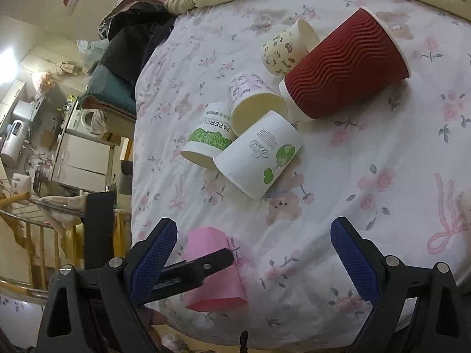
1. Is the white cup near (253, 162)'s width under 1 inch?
No
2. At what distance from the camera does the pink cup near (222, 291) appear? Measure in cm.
17.1 centimetres
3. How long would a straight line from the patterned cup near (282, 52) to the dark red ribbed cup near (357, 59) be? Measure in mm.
109 millimetres
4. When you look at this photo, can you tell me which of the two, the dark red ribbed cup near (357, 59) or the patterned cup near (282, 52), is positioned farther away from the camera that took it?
The patterned cup
